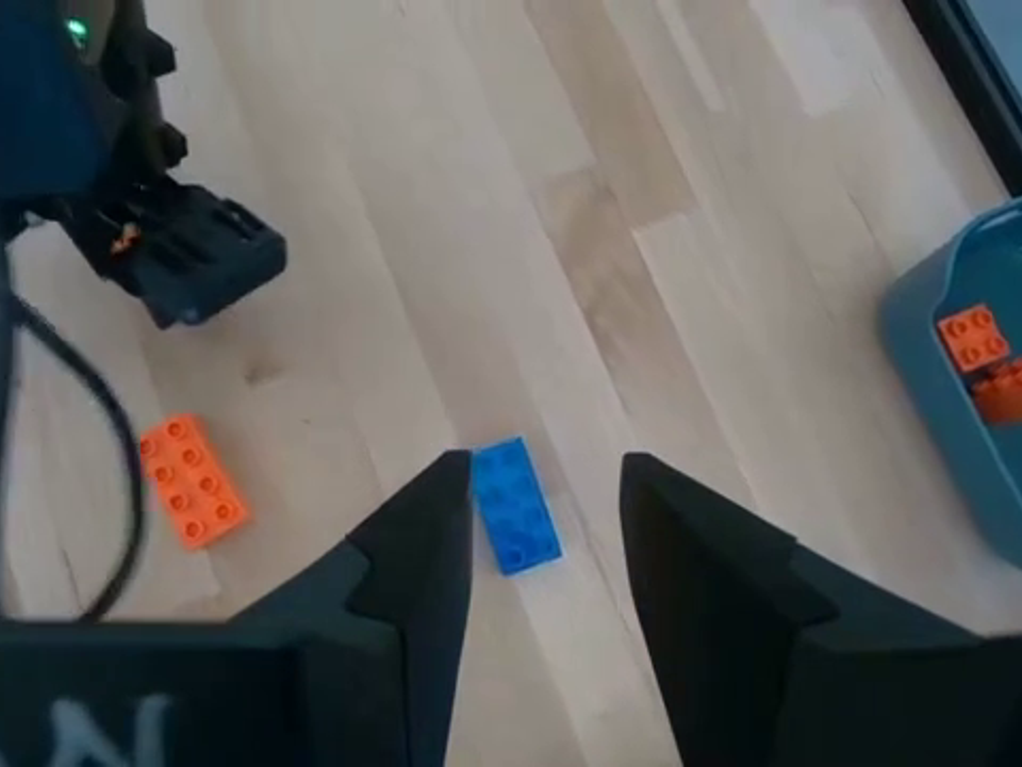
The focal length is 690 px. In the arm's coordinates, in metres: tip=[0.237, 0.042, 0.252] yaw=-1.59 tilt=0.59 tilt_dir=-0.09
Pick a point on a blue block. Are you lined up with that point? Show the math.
Blue block: at (507, 493)
Spot straight below the gripper: (471, 532)
Error right in the image ≈ 0.019 m
Error up in the image ≈ 0.019 m
Image right, in the arm's axes = (cos(yaw), sin(yaw)) = (cos(-1.59), sin(-1.59)) = (-0.019, -1.000)
Image up, in the arm's axes = (-sin(yaw), cos(yaw)) = (1.000, -0.019)
Move = error right × image right + error up × image up = 0.019 × (-0.019, -1.000) + 0.019 × (1.000, -0.019) = (0.019, -0.019) m
New position = tip + move = (0.237, 0.042) + (0.019, -0.019) = (0.256, 0.023) m
Length of the move = √(0.019² + (-0.019)²) = 0.027 m
Lined up (within 0.02 m)? 0.027 ≥ 0.02, so no
